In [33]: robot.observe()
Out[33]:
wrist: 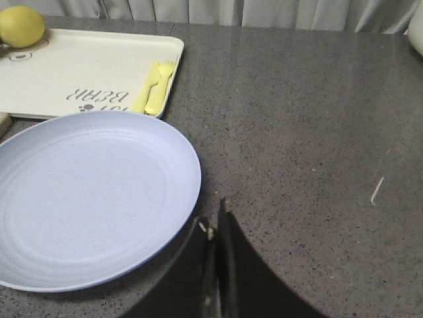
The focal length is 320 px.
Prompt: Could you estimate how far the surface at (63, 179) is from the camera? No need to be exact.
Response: 358mm

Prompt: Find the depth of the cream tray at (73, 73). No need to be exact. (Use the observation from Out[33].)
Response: 517mm

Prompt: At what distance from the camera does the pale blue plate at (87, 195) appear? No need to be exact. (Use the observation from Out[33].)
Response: 344mm

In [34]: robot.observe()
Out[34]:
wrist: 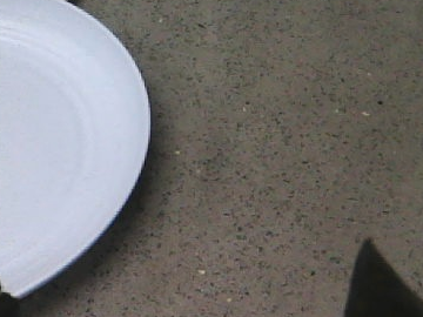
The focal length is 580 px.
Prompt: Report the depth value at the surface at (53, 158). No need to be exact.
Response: 308mm

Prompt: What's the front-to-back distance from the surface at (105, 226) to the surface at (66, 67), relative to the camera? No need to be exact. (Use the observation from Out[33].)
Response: 216mm

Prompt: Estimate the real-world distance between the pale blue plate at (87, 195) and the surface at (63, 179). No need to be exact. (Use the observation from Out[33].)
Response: 37mm

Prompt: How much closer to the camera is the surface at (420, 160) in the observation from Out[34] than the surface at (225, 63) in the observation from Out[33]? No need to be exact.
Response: 223mm

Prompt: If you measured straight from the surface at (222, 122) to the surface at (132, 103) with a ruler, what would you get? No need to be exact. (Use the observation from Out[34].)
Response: 60mm

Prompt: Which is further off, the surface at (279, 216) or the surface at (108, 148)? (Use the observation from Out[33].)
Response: The surface at (108, 148)

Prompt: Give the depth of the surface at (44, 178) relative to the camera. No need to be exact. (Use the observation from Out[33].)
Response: 358mm

